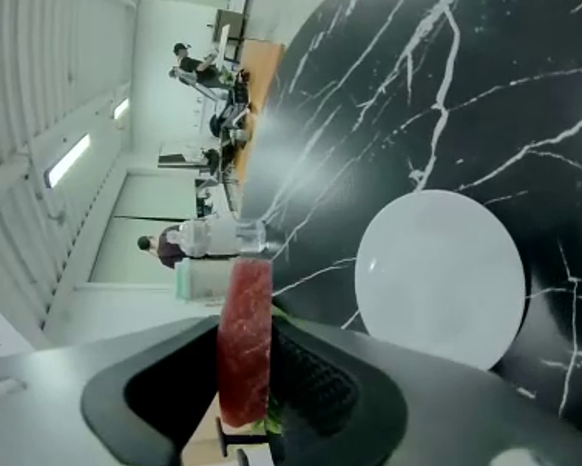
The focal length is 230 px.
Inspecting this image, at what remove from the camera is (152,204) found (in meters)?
4.64

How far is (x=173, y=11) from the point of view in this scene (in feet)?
11.74

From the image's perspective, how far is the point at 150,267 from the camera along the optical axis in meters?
3.53

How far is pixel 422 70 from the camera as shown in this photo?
0.18 m

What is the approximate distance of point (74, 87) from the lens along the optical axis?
209.1 centimetres

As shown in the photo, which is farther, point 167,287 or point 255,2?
point 255,2

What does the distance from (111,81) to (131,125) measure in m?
1.74

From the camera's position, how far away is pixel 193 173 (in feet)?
19.32

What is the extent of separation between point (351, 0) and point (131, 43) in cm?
678.4

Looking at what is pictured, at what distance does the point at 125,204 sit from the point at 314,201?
5.42m

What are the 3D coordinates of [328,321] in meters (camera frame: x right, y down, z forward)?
(0.053, 0.125, 0.325)

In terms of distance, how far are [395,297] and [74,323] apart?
373.1cm

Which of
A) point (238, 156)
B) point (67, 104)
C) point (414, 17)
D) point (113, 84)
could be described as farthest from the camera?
point (113, 84)

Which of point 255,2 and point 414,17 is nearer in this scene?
point 414,17

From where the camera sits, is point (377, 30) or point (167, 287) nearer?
point (377, 30)

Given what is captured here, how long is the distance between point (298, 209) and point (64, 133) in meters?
3.71

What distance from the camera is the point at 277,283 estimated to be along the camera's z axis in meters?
0.47

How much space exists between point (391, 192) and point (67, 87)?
13.104 ft

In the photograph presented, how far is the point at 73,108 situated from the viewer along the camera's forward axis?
7.238 ft

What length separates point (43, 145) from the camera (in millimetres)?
1676

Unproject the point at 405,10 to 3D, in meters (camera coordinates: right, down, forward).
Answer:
(0.130, -0.224, 0.172)

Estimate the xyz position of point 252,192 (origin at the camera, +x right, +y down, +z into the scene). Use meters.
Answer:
(-0.103, -0.110, 0.611)

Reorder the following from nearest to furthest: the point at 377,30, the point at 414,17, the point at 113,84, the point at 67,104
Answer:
the point at 414,17, the point at 377,30, the point at 67,104, the point at 113,84
